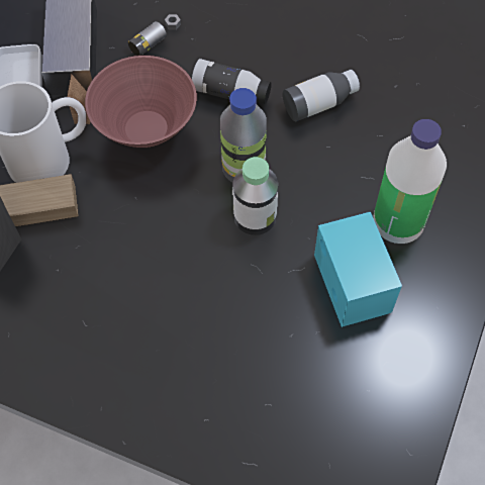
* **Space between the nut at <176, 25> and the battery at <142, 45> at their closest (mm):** 14 mm
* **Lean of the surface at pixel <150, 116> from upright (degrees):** 89°
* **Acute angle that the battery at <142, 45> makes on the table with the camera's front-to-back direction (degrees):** 45°
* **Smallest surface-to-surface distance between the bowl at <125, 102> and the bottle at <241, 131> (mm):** 45 mm
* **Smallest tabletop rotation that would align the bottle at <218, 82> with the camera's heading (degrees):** 71°
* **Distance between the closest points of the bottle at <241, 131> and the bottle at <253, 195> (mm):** 21 mm
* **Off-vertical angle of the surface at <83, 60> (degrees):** 90°
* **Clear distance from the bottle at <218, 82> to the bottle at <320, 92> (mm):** 19 mm
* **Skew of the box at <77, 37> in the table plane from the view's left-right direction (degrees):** 86°
